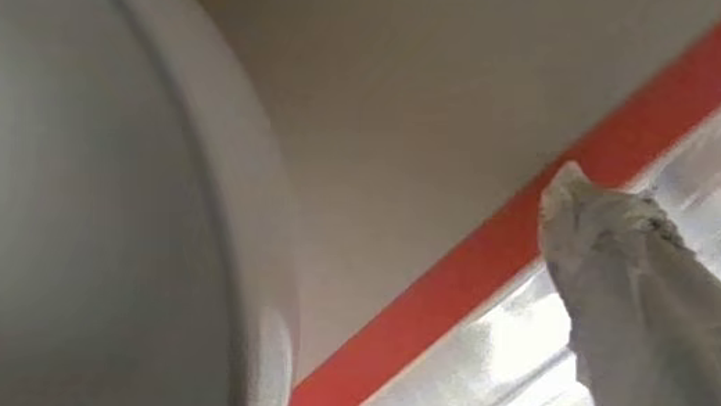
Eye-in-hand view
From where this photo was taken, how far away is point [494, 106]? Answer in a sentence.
I'd estimate 0.148 metres.
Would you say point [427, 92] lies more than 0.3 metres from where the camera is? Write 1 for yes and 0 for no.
0
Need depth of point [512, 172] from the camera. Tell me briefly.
About 0.149 metres.
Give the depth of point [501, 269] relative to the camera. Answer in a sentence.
Its depth is about 0.149 metres.
